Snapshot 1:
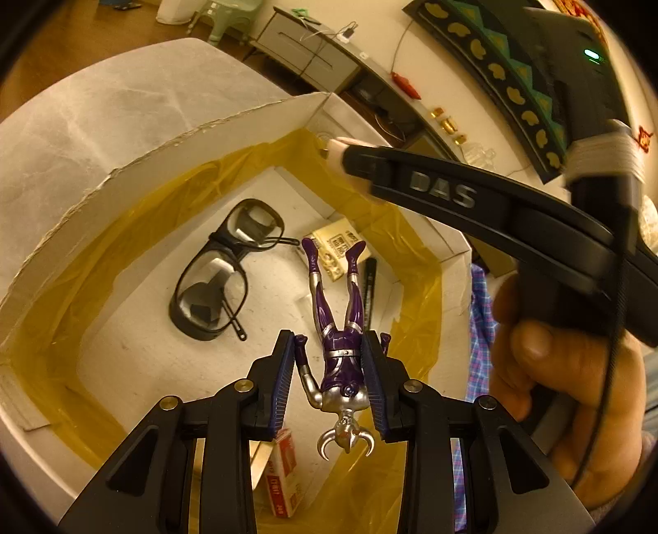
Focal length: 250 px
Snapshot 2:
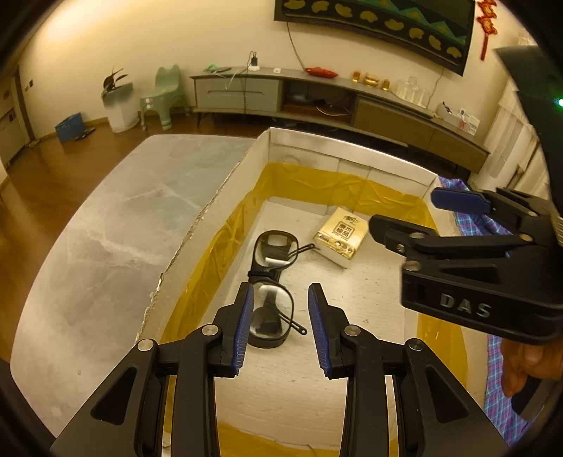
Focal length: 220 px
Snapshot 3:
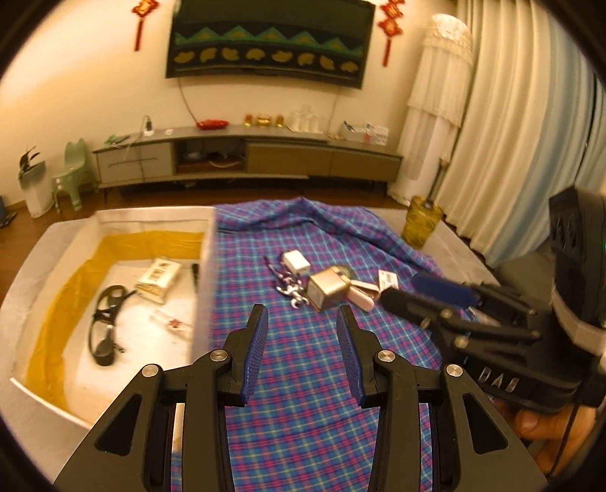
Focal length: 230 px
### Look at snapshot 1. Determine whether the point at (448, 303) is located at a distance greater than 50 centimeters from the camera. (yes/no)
no

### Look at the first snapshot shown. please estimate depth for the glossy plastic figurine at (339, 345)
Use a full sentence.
The photo places the glossy plastic figurine at (339, 345) at a depth of 11.4 centimeters.

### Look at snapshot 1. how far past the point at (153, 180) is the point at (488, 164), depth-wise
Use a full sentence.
The point at (488, 164) is more remote from the camera than the point at (153, 180) by 118.4 centimeters.

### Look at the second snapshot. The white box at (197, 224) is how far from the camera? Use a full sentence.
The white box at (197, 224) has a depth from the camera of 13.9 centimeters.

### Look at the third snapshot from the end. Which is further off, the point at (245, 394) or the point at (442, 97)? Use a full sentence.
From the camera's viewpoint, the farther of the point at (245, 394) and the point at (442, 97) is the point at (442, 97).

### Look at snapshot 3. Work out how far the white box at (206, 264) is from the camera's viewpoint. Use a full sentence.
The range from the camera to the white box at (206, 264) is 25.3 centimeters.

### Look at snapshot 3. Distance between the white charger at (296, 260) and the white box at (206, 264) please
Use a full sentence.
The distance from the white charger at (296, 260) to the white box at (206, 264) is 18.4 centimeters.

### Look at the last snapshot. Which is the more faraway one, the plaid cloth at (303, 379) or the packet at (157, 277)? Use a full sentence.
As for the plaid cloth at (303, 379) and the packet at (157, 277), the farther away is the packet.

